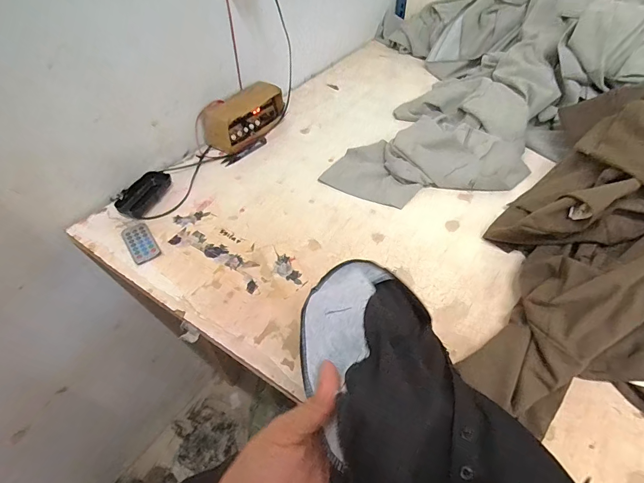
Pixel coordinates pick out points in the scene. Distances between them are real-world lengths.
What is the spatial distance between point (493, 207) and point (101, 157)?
0.696m

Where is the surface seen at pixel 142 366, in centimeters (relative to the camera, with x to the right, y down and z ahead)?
(-46.5, 32.3, 93.4)

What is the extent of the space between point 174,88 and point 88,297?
0.454 meters

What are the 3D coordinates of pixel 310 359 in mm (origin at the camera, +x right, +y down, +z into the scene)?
(-8, 84, 259)

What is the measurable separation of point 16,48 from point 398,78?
0.817 meters

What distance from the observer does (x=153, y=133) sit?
2.213 ft

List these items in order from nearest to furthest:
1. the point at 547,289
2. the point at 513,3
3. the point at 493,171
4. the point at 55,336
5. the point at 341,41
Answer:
the point at 547,289 → the point at 493,171 → the point at 55,336 → the point at 513,3 → the point at 341,41

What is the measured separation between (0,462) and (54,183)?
0.592 metres

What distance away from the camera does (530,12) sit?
0.850 m

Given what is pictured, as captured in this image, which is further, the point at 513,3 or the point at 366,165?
the point at 513,3

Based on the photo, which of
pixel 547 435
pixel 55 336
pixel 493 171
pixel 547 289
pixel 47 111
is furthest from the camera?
pixel 55 336

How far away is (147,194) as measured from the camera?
2.159 ft

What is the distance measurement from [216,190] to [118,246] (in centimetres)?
18.9

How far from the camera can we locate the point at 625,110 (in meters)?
0.544

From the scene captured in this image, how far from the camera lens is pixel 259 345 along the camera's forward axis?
47.0cm

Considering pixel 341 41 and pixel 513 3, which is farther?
pixel 341 41

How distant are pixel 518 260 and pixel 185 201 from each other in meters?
0.565

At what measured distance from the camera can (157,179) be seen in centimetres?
68.3

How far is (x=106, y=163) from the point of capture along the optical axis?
0.652 m

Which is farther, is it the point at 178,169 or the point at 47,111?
the point at 178,169

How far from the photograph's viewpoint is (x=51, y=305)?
694 millimetres

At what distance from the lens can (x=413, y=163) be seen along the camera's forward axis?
655mm

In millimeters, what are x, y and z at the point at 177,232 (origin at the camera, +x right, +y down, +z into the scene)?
(-242, -15, 606)
